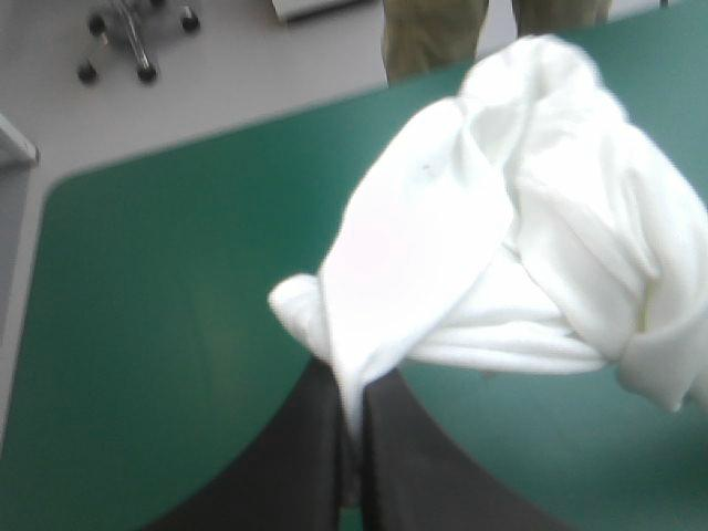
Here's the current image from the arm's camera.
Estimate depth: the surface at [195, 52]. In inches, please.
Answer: 80.6 inches.
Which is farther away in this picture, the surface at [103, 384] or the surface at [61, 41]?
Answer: The surface at [61, 41].
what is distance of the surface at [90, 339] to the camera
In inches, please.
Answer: 20.3 inches.
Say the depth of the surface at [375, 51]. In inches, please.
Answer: 72.1 inches.
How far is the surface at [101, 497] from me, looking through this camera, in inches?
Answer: 17.2 inches.
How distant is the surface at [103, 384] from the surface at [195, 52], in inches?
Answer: 70.8 inches.
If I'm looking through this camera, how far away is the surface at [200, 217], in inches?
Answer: 22.2 inches.
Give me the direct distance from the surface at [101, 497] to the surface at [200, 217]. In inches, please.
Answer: 10.4 inches.
